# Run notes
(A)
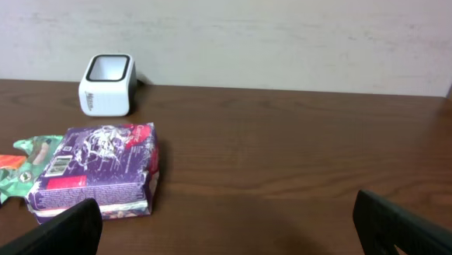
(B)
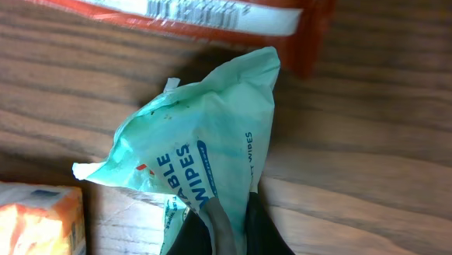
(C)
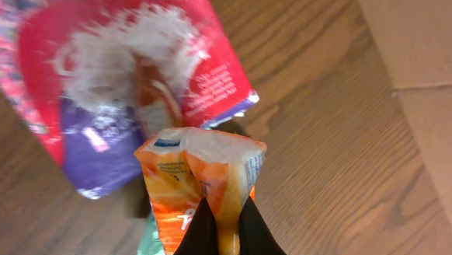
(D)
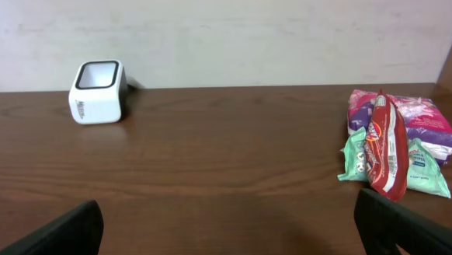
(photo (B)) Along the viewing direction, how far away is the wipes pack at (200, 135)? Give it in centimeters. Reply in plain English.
The z-distance from the camera to the wipes pack at (200, 135) is 8.0 centimetres.
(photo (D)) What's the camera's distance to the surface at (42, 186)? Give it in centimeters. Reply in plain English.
Relative to the camera, the surface at (42, 186) sits at a depth of 32.9 centimetres.
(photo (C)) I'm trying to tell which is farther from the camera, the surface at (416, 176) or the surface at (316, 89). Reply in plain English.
Of the surface at (416, 176) and the surface at (316, 89), the more remote from the camera is the surface at (416, 176).
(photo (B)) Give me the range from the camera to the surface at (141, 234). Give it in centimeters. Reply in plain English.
Looking through the camera, the surface at (141, 234) is about 12.6 centimetres away.
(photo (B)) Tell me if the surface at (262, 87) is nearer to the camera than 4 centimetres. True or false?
false
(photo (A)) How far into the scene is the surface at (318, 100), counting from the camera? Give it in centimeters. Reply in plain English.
The distance between the lens and the surface at (318, 100) is 57.3 centimetres.
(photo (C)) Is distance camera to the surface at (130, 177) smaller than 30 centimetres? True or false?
true
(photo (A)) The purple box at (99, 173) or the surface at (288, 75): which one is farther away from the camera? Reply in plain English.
Measured from the camera, the farther of the purple box at (99, 173) and the surface at (288, 75) is the surface at (288, 75).
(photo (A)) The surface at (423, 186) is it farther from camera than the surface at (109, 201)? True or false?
true
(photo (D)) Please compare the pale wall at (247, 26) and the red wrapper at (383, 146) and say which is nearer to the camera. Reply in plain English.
Of the pale wall at (247, 26) and the red wrapper at (383, 146), the shallower in depth is the red wrapper.
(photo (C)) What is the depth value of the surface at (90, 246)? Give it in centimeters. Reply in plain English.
From the look of it, the surface at (90, 246) is 19.3 centimetres from the camera.
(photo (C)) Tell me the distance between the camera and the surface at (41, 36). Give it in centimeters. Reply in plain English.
The range from the camera to the surface at (41, 36) is 12.8 centimetres.
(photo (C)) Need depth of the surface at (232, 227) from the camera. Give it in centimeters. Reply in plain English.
Along the camera's viewing axis, the surface at (232, 227) is 7.8 centimetres out.
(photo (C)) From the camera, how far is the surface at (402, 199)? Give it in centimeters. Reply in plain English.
The camera is separated from the surface at (402, 199) by 34.1 centimetres.
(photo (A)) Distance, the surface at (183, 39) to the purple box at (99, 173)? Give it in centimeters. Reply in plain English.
As the crow flies, the surface at (183, 39) to the purple box at (99, 173) is 38.7 centimetres.
